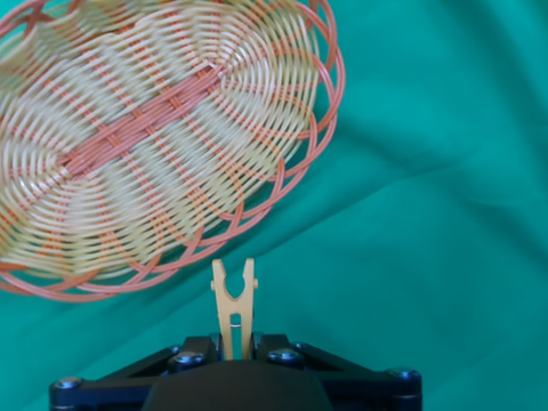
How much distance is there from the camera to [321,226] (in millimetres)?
346

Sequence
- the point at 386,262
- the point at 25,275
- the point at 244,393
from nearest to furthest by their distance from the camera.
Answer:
the point at 244,393, the point at 25,275, the point at 386,262

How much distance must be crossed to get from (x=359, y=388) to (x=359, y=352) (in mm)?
268

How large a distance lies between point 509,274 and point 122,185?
0.323m

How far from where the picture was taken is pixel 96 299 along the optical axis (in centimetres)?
24.8

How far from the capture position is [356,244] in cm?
36.2

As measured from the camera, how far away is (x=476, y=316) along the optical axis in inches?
16.81

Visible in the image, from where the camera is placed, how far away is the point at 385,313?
1.264 ft

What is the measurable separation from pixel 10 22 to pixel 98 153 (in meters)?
0.076

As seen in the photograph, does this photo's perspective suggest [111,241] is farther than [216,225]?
No

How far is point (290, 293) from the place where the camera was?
346 millimetres

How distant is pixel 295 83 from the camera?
29.6cm

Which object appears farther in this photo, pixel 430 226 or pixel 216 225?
pixel 430 226

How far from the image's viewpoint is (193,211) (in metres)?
0.287

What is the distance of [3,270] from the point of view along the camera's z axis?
0.232 meters

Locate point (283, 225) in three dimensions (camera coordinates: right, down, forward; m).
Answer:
(0.006, 0.013, 0.331)

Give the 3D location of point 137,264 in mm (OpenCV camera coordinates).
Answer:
(-72, 31, 269)

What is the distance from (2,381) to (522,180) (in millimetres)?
389

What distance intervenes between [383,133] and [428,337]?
167 mm

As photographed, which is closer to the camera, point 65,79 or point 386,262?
point 65,79

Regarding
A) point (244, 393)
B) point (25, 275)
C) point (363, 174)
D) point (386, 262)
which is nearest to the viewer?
point (244, 393)

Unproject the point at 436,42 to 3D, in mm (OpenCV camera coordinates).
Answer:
(111, -111, 360)

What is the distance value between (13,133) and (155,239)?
8.9 centimetres
